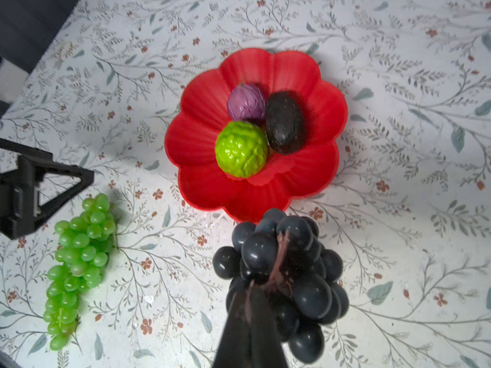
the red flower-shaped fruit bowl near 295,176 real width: 23.9 centimetres.
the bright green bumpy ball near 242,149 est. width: 6.8 centimetres.
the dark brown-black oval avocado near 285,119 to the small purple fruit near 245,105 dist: 6.4 centimetres.
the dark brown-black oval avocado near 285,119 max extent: 8.2 centimetres.
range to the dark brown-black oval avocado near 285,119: 33.6 centimetres.
